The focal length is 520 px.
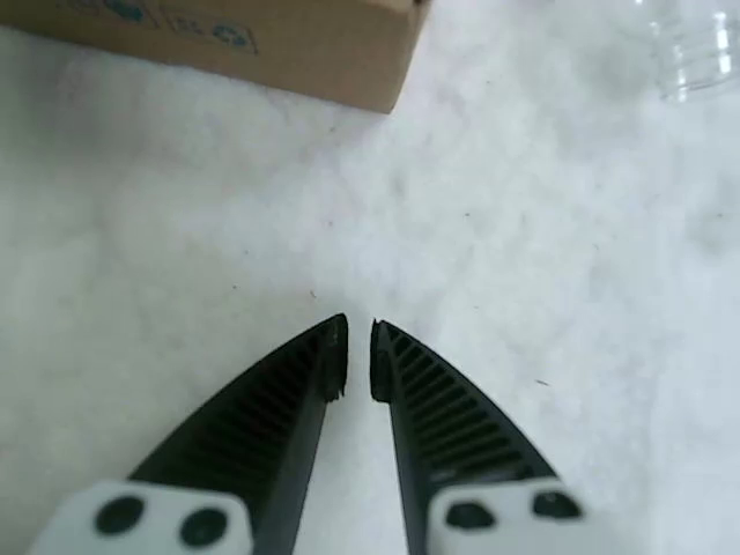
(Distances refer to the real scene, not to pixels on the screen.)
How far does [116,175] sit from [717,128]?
19.2 cm

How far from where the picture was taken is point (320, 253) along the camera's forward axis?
16.3 centimetres

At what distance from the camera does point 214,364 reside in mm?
158

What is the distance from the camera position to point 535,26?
17.1 cm

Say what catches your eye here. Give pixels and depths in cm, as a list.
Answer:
- cardboard box (256, 39): 13.5 cm

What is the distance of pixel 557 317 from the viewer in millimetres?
164

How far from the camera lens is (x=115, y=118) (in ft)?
0.532

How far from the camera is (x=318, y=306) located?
0.161m

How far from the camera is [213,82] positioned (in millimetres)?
164

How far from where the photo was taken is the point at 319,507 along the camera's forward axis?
156 millimetres

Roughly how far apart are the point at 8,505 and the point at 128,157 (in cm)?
10.7

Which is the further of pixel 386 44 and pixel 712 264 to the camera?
pixel 712 264

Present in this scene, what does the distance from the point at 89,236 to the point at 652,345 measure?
0.178 m

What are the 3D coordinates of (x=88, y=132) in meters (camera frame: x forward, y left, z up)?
(0.161, 0.090, 0.045)

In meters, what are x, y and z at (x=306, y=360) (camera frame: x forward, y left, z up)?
(0.124, 0.018, -0.020)

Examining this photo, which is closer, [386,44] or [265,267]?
[386,44]

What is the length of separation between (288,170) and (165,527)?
115 millimetres
